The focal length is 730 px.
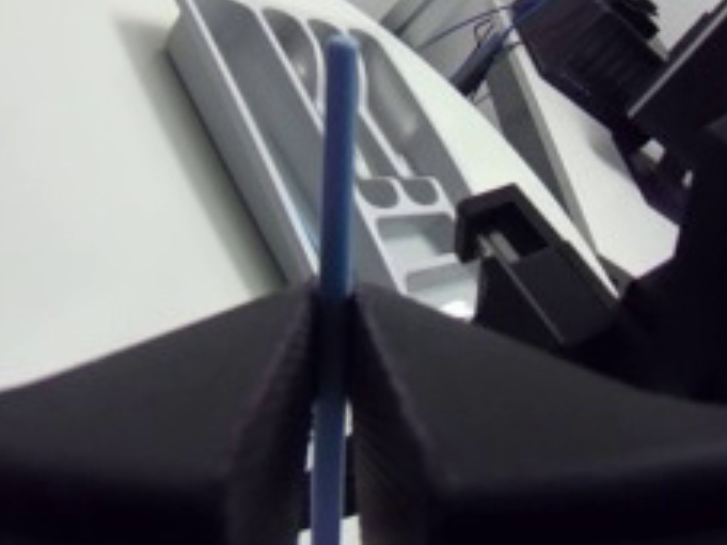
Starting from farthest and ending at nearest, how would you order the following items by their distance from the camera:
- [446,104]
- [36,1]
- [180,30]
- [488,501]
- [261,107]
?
[446,104] → [261,107] → [180,30] → [36,1] → [488,501]

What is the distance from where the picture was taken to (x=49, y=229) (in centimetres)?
41.1

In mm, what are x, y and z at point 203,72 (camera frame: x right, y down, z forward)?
(-129, -158, 554)

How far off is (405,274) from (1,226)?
1.007ft

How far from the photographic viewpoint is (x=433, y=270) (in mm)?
612

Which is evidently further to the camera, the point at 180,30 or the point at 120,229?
the point at 180,30

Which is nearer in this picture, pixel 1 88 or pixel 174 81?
pixel 1 88

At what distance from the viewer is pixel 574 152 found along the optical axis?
121.2 centimetres

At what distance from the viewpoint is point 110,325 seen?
40.6 centimetres

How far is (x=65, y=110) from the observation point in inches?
18.57

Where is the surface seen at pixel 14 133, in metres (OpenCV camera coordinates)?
(-0.228, -0.083, 0.429)

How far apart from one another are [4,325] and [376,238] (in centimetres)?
29.4

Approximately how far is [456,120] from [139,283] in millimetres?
597

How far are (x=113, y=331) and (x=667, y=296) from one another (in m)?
0.330

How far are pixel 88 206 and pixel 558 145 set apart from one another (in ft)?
2.977

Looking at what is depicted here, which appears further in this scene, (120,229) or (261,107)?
(261,107)

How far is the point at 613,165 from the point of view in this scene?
135.3 cm

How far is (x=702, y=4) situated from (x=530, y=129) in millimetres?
1113

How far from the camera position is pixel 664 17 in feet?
6.543

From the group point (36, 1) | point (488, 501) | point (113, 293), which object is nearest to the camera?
point (488, 501)

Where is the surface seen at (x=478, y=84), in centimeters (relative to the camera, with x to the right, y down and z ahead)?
(25.6, -40.5, 154.0)

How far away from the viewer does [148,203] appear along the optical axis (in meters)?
0.483

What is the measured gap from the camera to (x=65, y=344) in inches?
14.92
